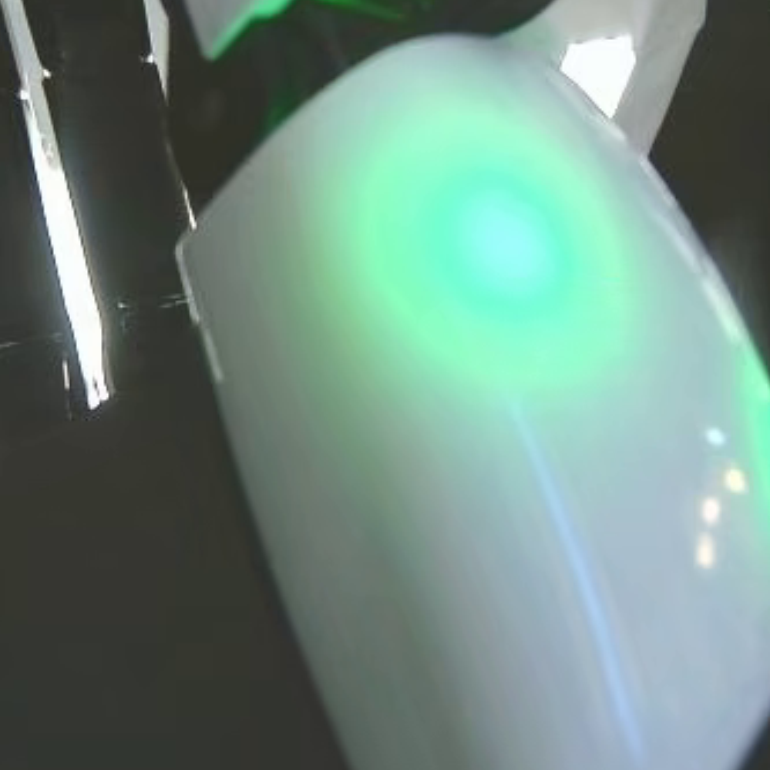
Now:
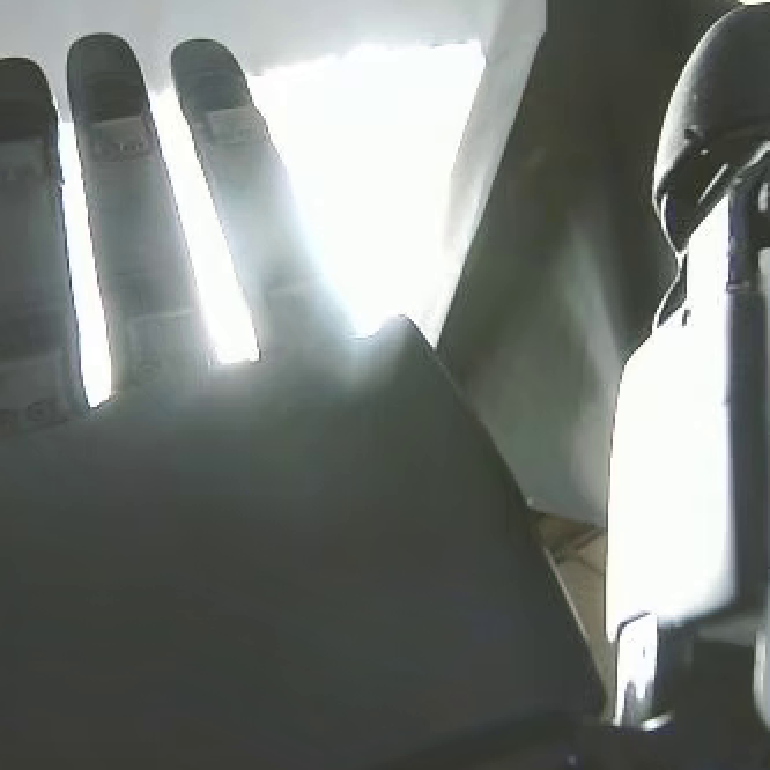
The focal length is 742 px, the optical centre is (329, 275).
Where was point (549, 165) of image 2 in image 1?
[699, 172]
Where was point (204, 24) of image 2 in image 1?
hidden
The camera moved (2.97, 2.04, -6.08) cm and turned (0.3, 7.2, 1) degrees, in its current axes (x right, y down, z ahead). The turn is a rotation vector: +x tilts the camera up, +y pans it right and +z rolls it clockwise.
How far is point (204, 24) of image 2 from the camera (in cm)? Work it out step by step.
Match in image 1: hidden, so can't triangulate
Depth ≈ 55.4 cm
